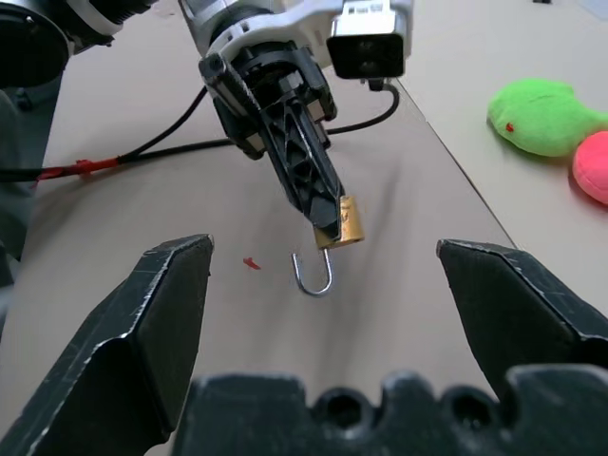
What distance is the spot at (568,22) from the camera at? (Unit: centimetres) Use a full sentence.

As far as I can tell, the spot at (568,22) is 57.7 cm from the camera.

how far is the spot at (568,22) from the spot at (372,268) in real life
(Unit: centimetres) Use a full sentence.

The distance separating the spot at (372,268) and the spot at (568,22) is roughly 57.1 cm.

The spot at (278,159) is how far from the camera? (Unit: centimetres) Use a full sentence.

The photo places the spot at (278,159) at a depth of 19.9 cm.

Taking depth into account, what's the distance between the brass padlock at (347,220) and the spot at (585,210)? (Unit: centimetres) Use a full sentence.

The distance of the brass padlock at (347,220) from the spot at (585,210) is about 28.6 cm.

distance camera the spot at (351,229)
(Unit: centimetres) Use a full sentence.

The z-distance from the camera to the spot at (351,229) is 16.8 cm.

